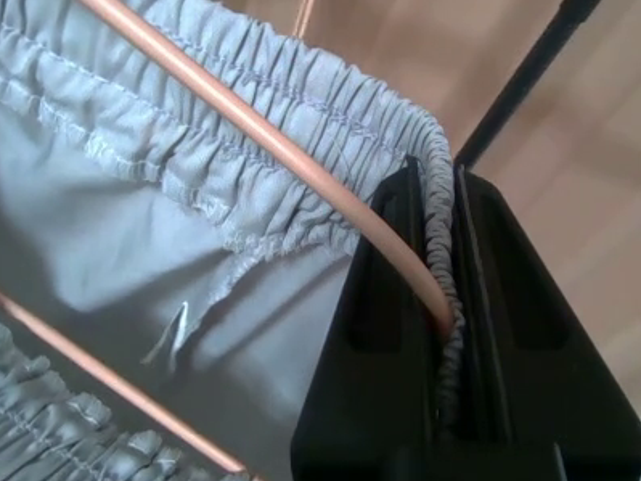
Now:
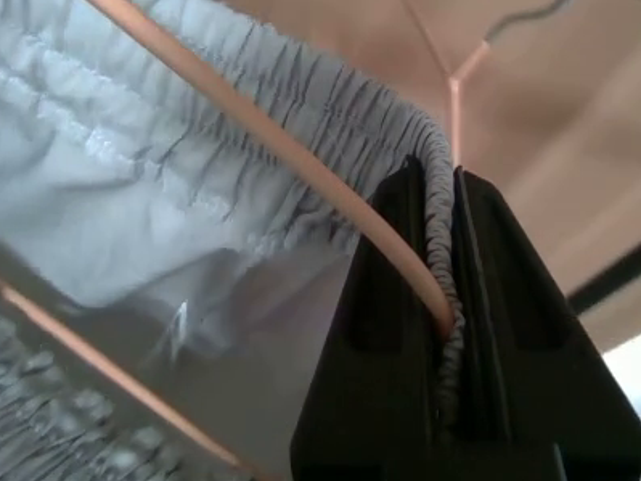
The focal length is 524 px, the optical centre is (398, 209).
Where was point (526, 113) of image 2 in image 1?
[517, 110]
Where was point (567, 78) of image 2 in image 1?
[552, 77]
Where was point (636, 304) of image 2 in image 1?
out of view
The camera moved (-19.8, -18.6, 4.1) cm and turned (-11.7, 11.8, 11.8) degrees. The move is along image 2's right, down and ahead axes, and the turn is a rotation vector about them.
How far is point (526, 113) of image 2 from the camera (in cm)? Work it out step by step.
Same point in image 1: (517, 110)
Lens distortion: small
Without the rotation = (517, 110) rotated by (11.7, -11.8, -11.8) degrees = (377, -16)
Parallax in x = 377 − 526 = -149 px
Pixels from centre = 377 − 398 = -21 px
Depth = (focal length × move right − pixels from centre × move ahead) ÷ parallax = (524 × (-19.8) − (-21) × 4.1) ÷ (-149) = (-10375.2 − (-86.1)) ÷ (-149) = -10289.1 ÷ (-149) = 69.1 cm
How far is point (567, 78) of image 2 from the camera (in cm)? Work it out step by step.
Same point in image 1: (552, 77)
Lens distortion: small
Without the rotation = (552, 77) rotated by (11.7, -11.8, -11.8) degrees = (405, -57)
Parallax in x = 405 − 567 = -162 px
Pixels from centre = 405 − 398 = 7 px
Depth = (focal length × move right − pixels from centre × move ahead) ÷ parallax = (524 × (-19.8) − 7 × 4.1) ÷ (-162) = (-10375.2 − 28.7) ÷ (-162) = -10403.9 ÷ (-162) = 64.2 cm
